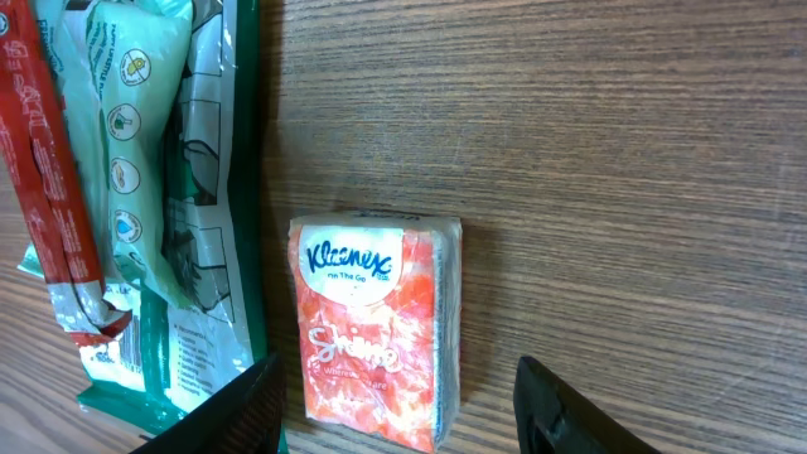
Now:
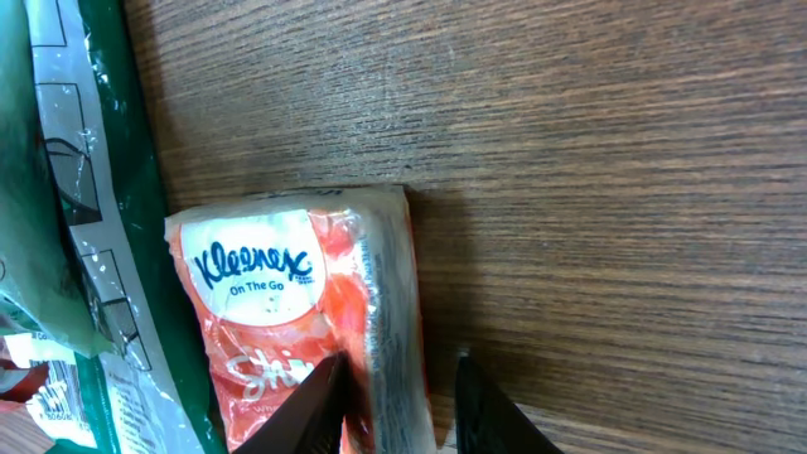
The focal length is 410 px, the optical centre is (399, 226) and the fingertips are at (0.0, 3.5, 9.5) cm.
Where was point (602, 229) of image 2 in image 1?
[583, 259]
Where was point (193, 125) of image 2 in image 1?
[297, 144]
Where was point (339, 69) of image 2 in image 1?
[425, 130]
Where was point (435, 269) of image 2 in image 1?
[469, 272]
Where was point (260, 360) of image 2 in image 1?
[333, 333]
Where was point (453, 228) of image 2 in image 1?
[487, 246]
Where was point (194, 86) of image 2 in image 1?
[305, 117]
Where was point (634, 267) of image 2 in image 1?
[599, 285]
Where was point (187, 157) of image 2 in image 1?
[286, 165]
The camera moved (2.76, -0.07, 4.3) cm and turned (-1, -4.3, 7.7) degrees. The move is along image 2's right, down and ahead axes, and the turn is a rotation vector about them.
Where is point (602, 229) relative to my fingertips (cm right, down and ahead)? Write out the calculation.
Same point in image 1: (583, 259)
Lens distortion: small
Corrected for the turn = (583, 259) rotated by (1, 4.3, -7.7) degrees = (624, 225)
Shift in x = 624 - 602 = 22 px
Pixels from centre = 624 - 399 = 225 px
Depth = (focal length · move right - pixels from centre · move ahead) / shift = (410 · 2.76 - 225 · 4.3) / 22 = (1131.6 - 967.5) / 22 = 164.1 / 22 = 7.5 cm
Right of the camera = (x - centre x) · depth / focal length = (602 - 399) · 7.5 / 410 = 3.7 cm
Down from the camera = (y - centre y) · depth / focal length = (229 - 226) · 7.5 / 410 = 0.1 cm
Offset = (right, down, depth) - fingertips = (3.7, 0.1, 7.5) - (0.0, 3.5, 9.5) = (3.7, -3.4, -2.0) cm
Between the fingers? no
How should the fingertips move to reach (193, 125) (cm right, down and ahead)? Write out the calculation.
Same point in image 1: (297, 144)
Lens distortion: small
Corrected for the turn = (297, 144) rotated by (1, 4.3, -7.7) degrees = (318, 150)
Shift in x = 318 - 193 = 125 px
Pixels from centre = 318 - 399 = -81 px
Depth = (focal length · move right - pixels from centre · move ahead) / shift = (410 · 2.76 - (-81) · 4.3) / 125 = (1131.6 - (-348.3)) / 125 = 1479.9 / 125 = 11.8 cm
Right of the camera = (x - centre x) · depth / focal length = (193 - 399) · 11.8 / 410 = -5.9 cm
Down from the camera = (y - centre y) · depth / focal length = (125 - 226) · 11.8 / 410 = -2.9 cm
Offset = (right, down, depth) - fingertips = (-5.9, -2.9, 11.8) - (0.0, 3.5, 9.5) = (-5.9, -6.4, 2.3) cm
Between the fingers? no
